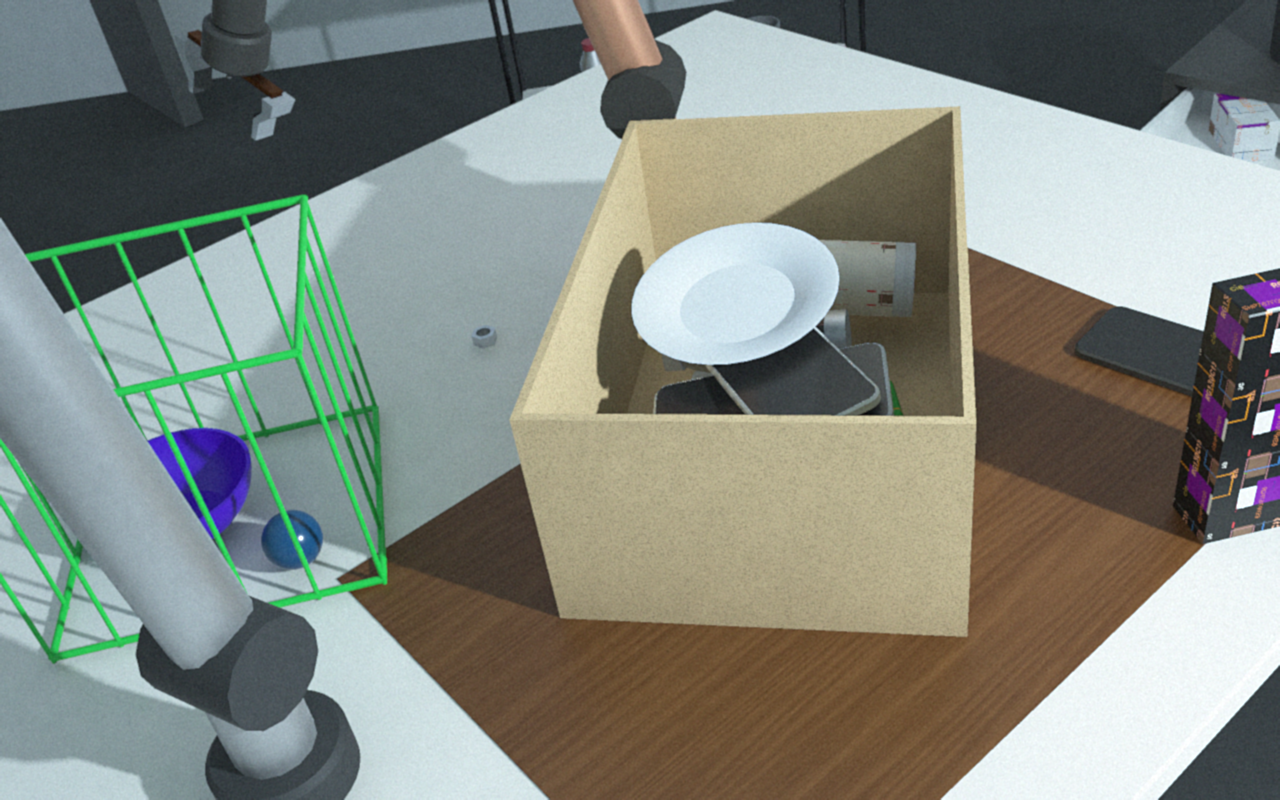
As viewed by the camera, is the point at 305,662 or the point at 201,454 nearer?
the point at 305,662

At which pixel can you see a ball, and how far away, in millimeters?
(283, 543), 859 millimeters

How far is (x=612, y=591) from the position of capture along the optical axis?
2.594ft

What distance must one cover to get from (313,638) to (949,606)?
0.372 meters

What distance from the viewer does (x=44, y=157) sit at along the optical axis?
10.354 ft

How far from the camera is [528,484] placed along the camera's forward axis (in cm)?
74.3

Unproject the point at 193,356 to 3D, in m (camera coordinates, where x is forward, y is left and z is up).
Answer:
(1.132, 0.409, 0.040)

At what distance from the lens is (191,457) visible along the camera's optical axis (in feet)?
3.179

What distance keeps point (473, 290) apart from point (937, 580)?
578 millimetres

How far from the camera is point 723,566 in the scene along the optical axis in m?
0.758

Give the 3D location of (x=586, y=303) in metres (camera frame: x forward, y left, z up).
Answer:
(0.853, 0.037, 0.067)

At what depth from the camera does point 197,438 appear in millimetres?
964

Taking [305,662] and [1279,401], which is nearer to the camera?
[305,662]

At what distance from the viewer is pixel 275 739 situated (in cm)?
69.0

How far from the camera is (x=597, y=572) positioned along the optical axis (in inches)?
30.77

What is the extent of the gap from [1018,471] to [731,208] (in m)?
0.326

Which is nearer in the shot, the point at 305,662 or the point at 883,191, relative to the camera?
the point at 305,662

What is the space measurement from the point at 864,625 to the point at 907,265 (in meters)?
0.307
